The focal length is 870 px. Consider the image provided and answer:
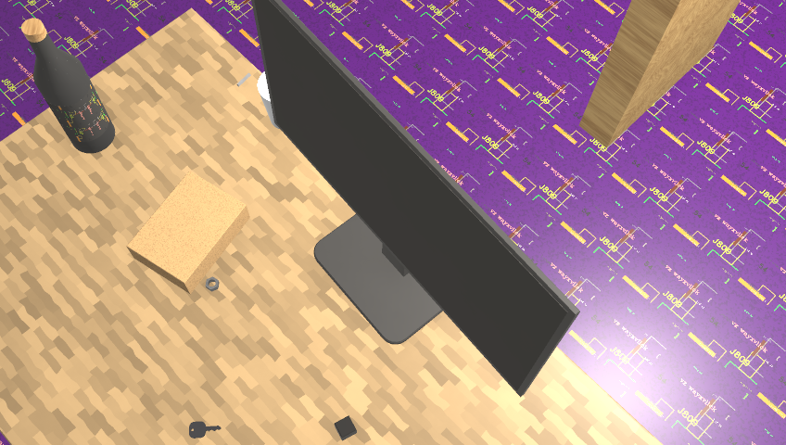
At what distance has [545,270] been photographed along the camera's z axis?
2.166 m

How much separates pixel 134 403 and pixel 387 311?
1.350ft

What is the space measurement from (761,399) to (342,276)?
1194 mm

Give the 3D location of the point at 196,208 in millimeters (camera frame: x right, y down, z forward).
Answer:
(-318, -23, 1398)

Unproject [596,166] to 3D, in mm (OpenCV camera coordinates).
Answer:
(539, -149, 2294)

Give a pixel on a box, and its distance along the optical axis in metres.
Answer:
(189,232), 1.380 metres

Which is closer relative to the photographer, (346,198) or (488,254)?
(488,254)

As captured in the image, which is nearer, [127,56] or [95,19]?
[127,56]

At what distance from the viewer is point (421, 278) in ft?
4.232

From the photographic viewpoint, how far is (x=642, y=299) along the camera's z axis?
7.018ft

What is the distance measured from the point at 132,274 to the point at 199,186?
0.587 feet

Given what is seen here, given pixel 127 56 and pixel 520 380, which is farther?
pixel 127 56

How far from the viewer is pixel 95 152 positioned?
149.3cm

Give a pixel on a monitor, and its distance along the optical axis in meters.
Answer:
(405,215), 1.171 meters

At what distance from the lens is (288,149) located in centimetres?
150.6

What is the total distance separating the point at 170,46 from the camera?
1.590 metres

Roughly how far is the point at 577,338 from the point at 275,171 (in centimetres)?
96.1

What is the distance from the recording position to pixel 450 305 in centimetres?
125.1

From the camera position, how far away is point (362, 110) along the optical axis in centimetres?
106.0
